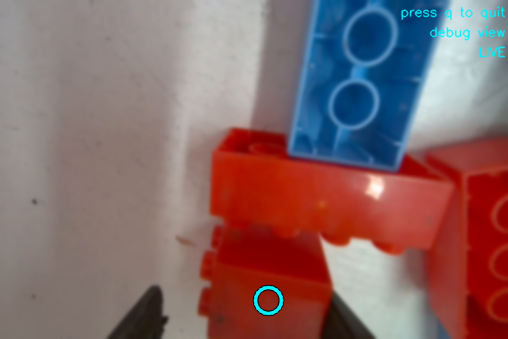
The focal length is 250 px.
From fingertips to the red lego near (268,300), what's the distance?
21mm
